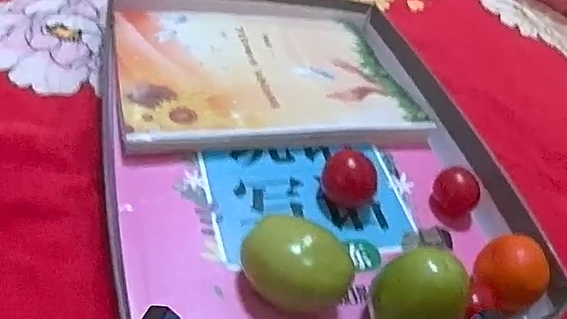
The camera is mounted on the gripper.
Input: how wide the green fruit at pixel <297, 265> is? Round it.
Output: 5 centimeters.
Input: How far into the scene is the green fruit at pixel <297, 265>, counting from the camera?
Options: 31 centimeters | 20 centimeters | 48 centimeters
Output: 20 centimeters
